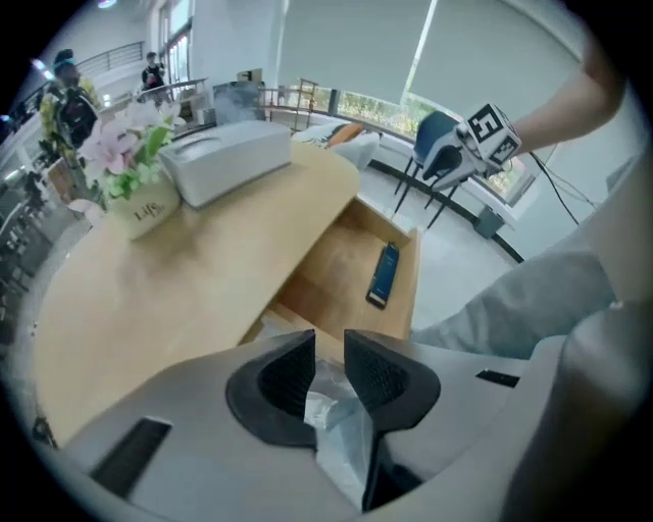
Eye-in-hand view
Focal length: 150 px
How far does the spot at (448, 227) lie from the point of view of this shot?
Approximately 122.5 centimeters.
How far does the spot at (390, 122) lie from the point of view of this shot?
Approximately 145.3 centimeters.
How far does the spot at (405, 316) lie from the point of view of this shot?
Approximately 25.5 centimeters.
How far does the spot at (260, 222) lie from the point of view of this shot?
Approximately 22.5 centimeters.
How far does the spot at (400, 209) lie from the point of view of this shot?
Approximately 121.0 centimeters.
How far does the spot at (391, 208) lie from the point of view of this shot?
Approximately 119.8 centimeters.
